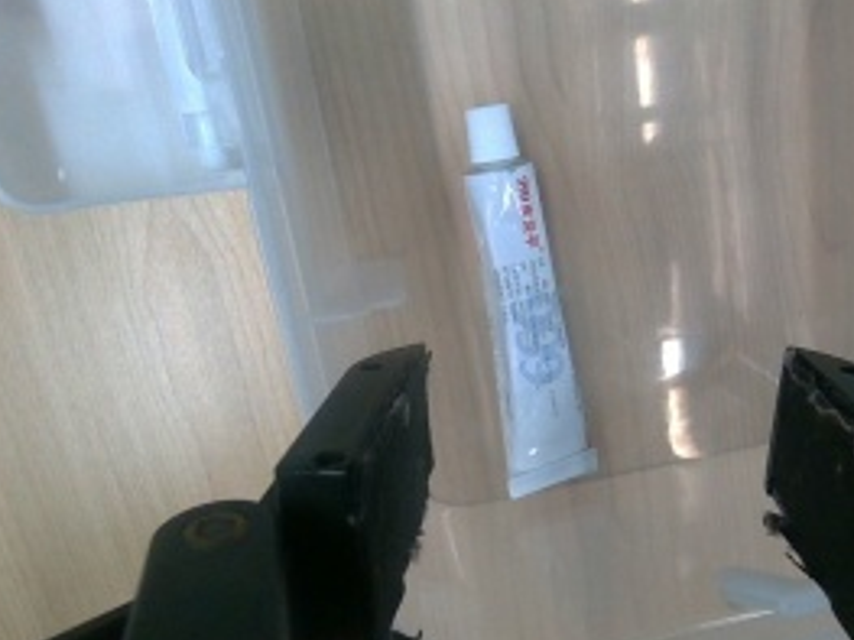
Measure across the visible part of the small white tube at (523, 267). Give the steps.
True span ~ 13.3 cm
Opposite edges: (501, 104), (554, 483)
Apparent span = sqrt((554 - 501)**2 + (483 - 104)**2) = 383 px
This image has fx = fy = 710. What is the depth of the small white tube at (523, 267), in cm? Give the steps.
Distance from the camera = focal length * true span / apparent span = 710 * 13.3 / 383 = 24.7 cm
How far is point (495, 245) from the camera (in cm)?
22.9
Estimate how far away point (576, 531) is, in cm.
27.0
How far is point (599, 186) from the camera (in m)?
0.24
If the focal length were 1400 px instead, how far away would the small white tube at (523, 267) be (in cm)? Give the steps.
Distance from the camera = focal length * true span / apparent span = 1400 * 13.3 / 383 = 48.6 cm
